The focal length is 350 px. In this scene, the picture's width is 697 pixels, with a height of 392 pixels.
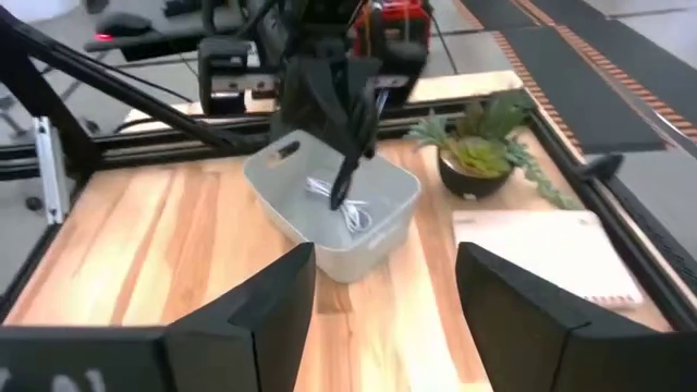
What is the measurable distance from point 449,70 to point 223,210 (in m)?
2.603

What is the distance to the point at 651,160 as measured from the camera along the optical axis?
1870 millimetres

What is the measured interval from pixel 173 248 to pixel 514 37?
3370mm

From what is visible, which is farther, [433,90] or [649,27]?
[649,27]

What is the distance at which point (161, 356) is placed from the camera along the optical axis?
3.5 centimetres

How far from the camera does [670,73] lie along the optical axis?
2459 millimetres

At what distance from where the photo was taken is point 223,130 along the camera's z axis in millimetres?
628

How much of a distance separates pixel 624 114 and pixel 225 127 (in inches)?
97.48

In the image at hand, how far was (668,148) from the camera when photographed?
1.922 m

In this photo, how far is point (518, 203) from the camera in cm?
49.3

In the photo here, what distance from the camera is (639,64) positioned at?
2.572 metres

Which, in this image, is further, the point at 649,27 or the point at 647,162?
the point at 649,27

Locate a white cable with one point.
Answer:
(346, 207)

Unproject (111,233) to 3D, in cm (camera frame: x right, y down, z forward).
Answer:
(-34.7, 5.3, 50.3)

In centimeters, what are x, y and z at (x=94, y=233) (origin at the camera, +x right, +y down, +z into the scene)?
(-37.3, 5.3, 50.5)

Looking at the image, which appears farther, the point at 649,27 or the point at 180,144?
the point at 649,27

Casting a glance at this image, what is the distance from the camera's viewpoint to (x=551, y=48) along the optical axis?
285.4 cm

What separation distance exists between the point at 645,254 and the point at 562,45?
311.1 centimetres
